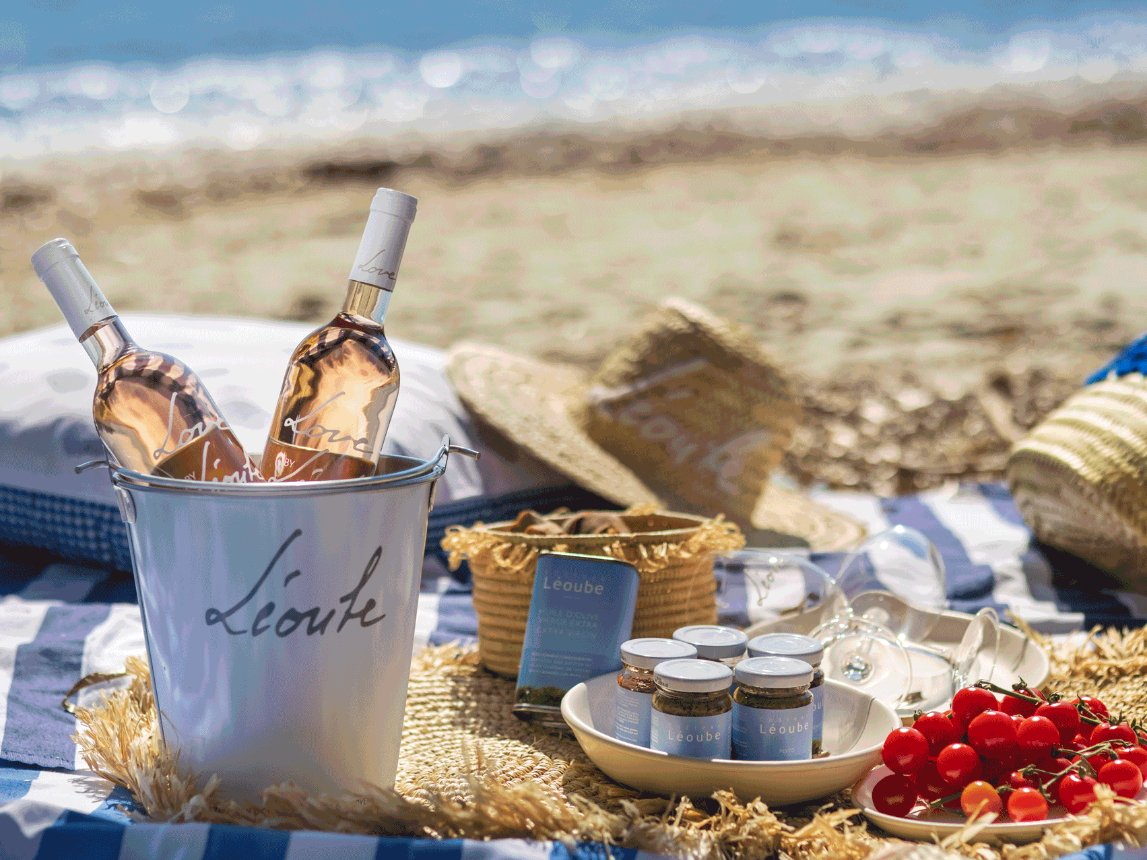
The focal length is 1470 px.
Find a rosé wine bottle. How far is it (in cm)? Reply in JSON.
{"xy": [344, 368], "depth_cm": 93.2}
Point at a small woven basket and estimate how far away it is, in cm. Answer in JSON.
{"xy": [643, 549], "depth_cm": 117.1}
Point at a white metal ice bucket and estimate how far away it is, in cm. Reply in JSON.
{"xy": [282, 620], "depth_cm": 87.6}
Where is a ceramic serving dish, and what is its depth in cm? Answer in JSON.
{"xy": [1014, 832], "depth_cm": 88.6}
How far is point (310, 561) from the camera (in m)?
0.870
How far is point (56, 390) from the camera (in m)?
1.641
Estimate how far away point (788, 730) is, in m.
0.925
